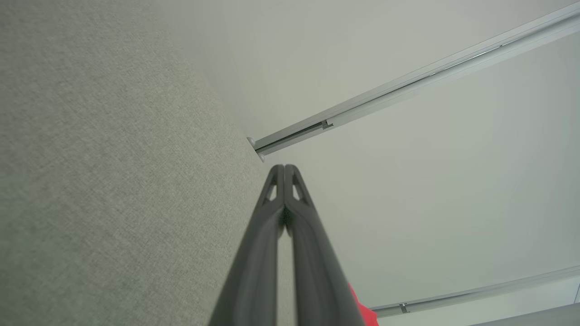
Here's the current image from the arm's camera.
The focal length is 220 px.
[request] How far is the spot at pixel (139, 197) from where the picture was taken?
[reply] The spot at pixel (139, 197) appears at a camera distance of 17.8 cm.
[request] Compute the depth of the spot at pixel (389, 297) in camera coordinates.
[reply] Looking through the camera, the spot at pixel (389, 297) is about 107.3 cm away.
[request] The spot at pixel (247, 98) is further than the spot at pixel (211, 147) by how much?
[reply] Along the depth axis, the spot at pixel (247, 98) lies beyond the spot at pixel (211, 147) by 42.7 cm.
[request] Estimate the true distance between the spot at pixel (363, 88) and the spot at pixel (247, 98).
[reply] The estimated distance from the spot at pixel (247, 98) to the spot at pixel (363, 88) is 36.1 cm.
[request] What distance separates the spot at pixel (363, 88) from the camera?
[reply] The z-distance from the camera to the spot at pixel (363, 88) is 66.2 cm.
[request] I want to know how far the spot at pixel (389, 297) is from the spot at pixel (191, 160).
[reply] A string stretched from the spot at pixel (389, 297) to the spot at pixel (191, 160) would measure 122.9 cm.
